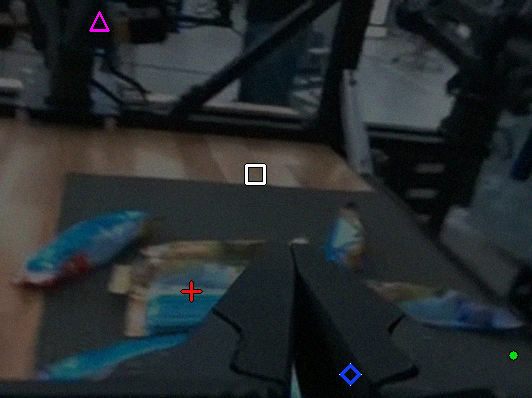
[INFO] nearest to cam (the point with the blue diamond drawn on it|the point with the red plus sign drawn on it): The point with the blue diamond drawn on it
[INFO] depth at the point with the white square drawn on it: 26.6 inches
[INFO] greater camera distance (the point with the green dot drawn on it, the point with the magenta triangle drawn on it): The point with the magenta triangle drawn on it
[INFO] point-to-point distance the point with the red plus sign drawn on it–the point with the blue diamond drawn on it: 13.3 inches
